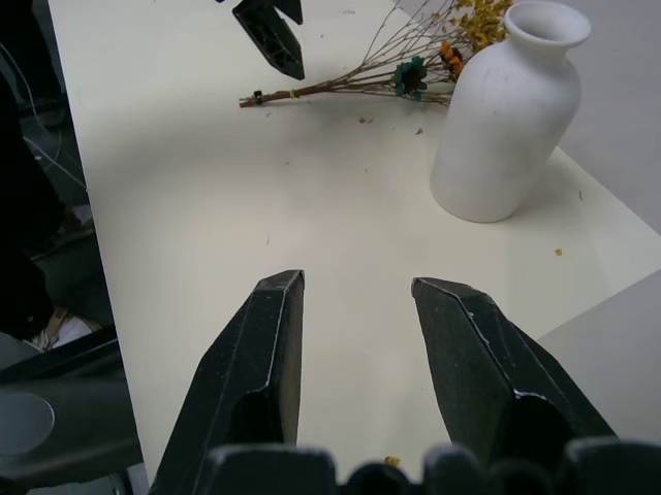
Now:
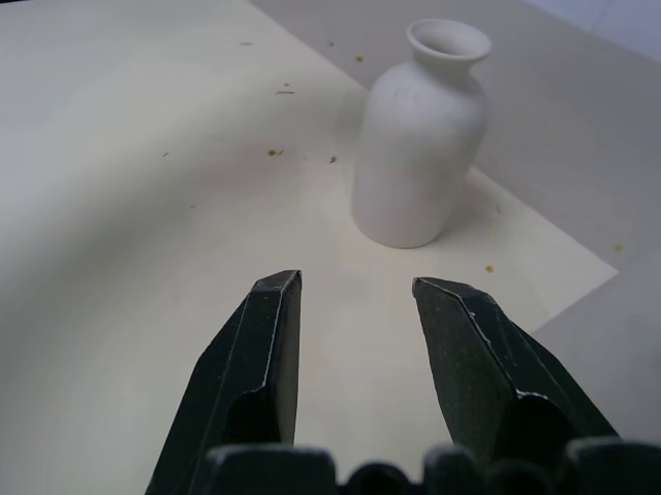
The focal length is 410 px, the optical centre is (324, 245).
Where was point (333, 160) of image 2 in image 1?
[419, 132]
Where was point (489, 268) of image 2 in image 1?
[558, 251]
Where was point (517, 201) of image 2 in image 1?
[603, 188]
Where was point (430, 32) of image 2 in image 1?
[529, 15]
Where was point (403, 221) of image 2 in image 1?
[478, 196]
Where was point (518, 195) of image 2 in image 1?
[605, 182]
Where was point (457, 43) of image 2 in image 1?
[555, 27]
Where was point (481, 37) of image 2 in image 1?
[583, 21]
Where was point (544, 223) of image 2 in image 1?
[628, 213]
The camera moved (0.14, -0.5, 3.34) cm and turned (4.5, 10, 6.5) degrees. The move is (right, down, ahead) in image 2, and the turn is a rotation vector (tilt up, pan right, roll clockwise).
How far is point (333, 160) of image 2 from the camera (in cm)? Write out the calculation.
In image 1: (419, 132)
Lens distortion: small
Corrected for the turn = (419, 132) rotated by (-4.5, -10, -6.5) degrees = (334, 162)
Disparity in y = 162 - 160 = 2 px, too small to triangulate
Estimated depth: about 36.1 cm
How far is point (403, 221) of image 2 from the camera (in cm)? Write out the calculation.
In image 1: (478, 196)
Lens distortion: small
Corrected for the turn = (478, 196) rotated by (-4.5, -10, -6.5) degrees = (396, 218)
Disparity in x = 396 - 403 = -7 px, too small to triangulate
Estimated depth: about 28.3 cm
